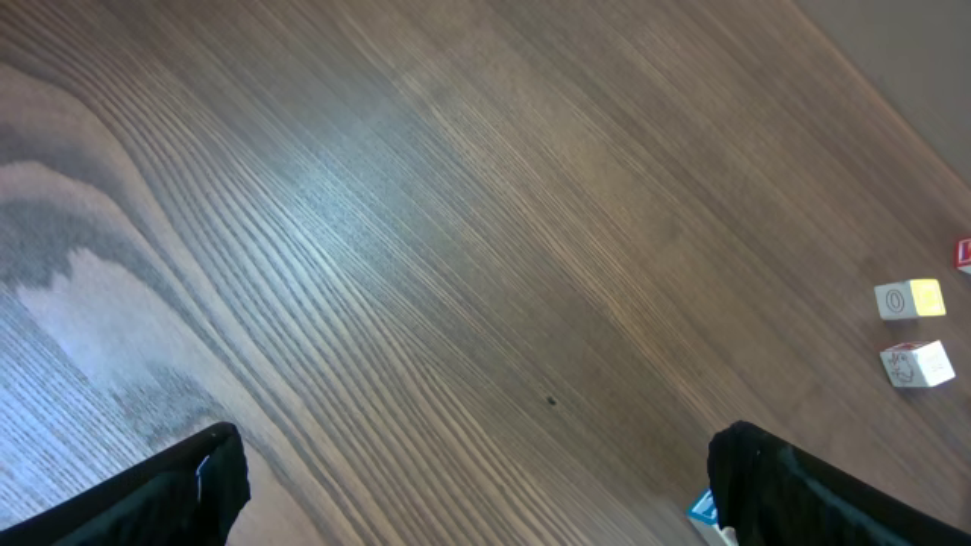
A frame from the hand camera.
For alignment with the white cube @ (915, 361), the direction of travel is right.
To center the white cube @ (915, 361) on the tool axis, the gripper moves 33.7 cm to the right and 15.8 cm down.
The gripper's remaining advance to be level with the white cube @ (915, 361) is 24.3 cm.
